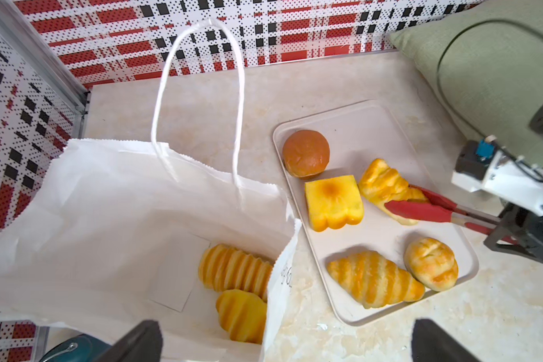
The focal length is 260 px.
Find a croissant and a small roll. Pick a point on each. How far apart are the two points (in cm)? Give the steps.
Croissant: at (378, 284), depth ≈ 38.9 cm
Small roll: at (429, 256), depth ≈ 41.0 cm
Difference in the image plane ≈ 9.4 cm
Depth difference = 41.0 - 38.9 = 2.1 cm
Straight-line distance = sqrt(difference in the image plane^2 + depth difference^2) = sqrt(9.4^2 + 2.1^2) = 9.6 cm
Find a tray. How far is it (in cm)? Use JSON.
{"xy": [359, 127], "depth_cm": 57.2}
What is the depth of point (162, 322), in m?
0.40
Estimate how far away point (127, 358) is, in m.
0.08
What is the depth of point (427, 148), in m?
0.55
